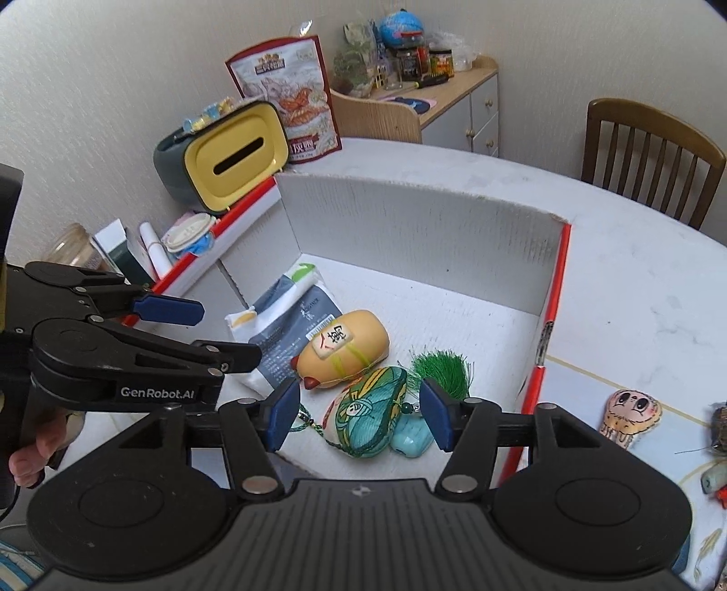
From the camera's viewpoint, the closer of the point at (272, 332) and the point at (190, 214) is the point at (272, 332).
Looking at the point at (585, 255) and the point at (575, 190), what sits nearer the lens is the point at (585, 255).
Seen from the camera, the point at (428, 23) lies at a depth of 31.3 inches.
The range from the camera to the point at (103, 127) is 15.2 inches.
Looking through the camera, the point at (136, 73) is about 15.2 inches away.
